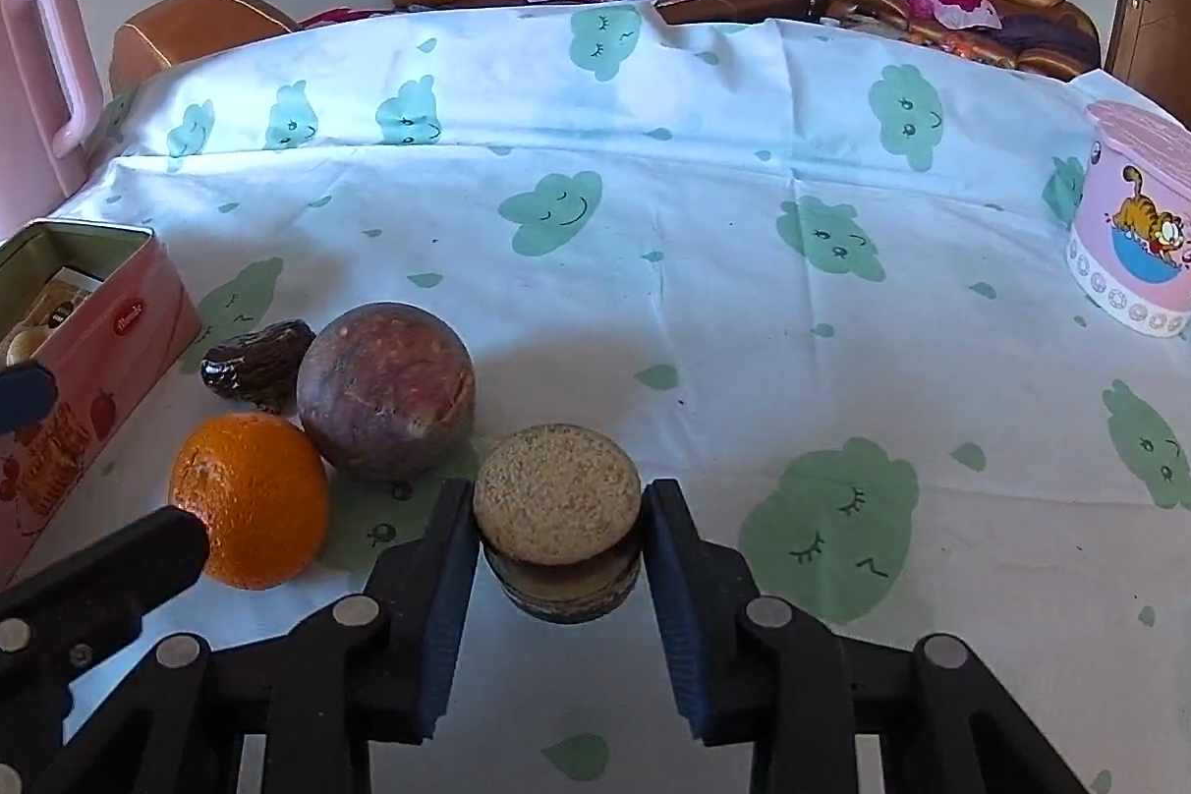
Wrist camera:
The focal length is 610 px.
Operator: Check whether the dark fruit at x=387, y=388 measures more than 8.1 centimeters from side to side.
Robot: No.
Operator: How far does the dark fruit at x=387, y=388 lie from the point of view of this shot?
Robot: Close to 14.4 centimeters.
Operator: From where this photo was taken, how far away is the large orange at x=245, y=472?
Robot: I'd say 13.2 centimeters.
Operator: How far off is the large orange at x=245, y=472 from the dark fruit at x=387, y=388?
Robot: I get 4.2 centimeters.
